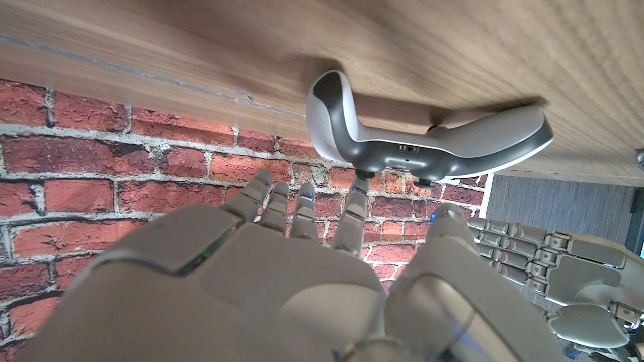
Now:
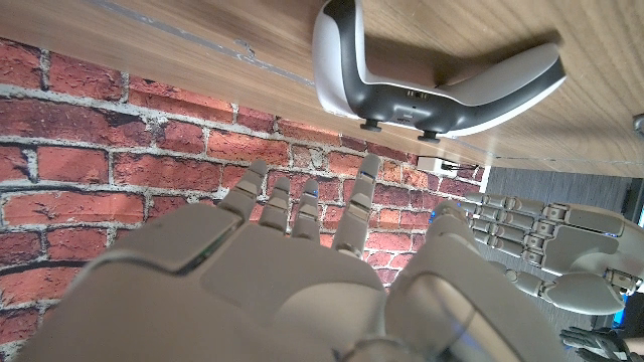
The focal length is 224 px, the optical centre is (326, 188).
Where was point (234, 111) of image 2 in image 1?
[235, 133]
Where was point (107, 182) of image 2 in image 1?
[112, 211]
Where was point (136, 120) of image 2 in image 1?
[139, 148]
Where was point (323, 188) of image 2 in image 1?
[325, 204]
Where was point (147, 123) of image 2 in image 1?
[150, 151]
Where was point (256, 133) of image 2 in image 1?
[257, 153]
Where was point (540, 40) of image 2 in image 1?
[534, 100]
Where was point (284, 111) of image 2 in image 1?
[284, 132]
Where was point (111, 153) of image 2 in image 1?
[115, 182]
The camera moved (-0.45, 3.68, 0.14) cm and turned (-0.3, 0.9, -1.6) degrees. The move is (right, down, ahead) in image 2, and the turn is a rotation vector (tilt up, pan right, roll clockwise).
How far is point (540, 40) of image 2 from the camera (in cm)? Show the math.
Same point in image 1: (534, 100)
Lens distortion: small, but non-square pixels can throw off triangulation
Depth by eye ≈ 13.7 cm
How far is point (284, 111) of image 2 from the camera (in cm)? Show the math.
Same point in image 1: (284, 132)
Lens distortion: small
Corrected for the turn = (284, 132) rotated by (0.3, -0.9, 1.6) degrees = (282, 129)
Parallax in y = 129 - 111 = 18 px
Pixels from centre = 129 - 188 = -59 px
Depth = (focal length · move down - pixels from centre · move ahead) / parallax = (224 · 3.68 - (-59) · 0.14) / 18 = (824.32 - (-8.26)) / 18 = 832.58 / 18 = 46.3 cm
